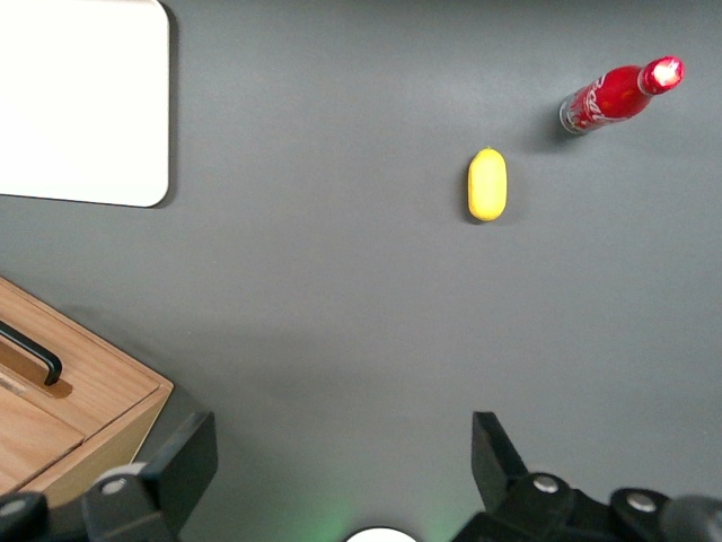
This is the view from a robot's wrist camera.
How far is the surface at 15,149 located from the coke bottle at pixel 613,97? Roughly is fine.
74 centimetres

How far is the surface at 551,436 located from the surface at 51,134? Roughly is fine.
80 centimetres

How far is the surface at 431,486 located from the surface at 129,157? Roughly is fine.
63 centimetres

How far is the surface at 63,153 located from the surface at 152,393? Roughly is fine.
35 centimetres

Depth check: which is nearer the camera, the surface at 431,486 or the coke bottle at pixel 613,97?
the coke bottle at pixel 613,97

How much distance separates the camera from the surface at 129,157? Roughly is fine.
58 centimetres

